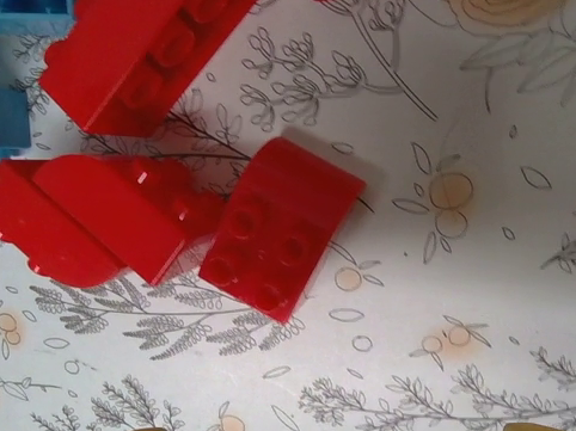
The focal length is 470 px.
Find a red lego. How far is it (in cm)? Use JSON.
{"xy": [292, 201], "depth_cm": 13.3}
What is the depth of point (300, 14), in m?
0.138
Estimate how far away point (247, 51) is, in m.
0.143
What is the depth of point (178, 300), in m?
0.168
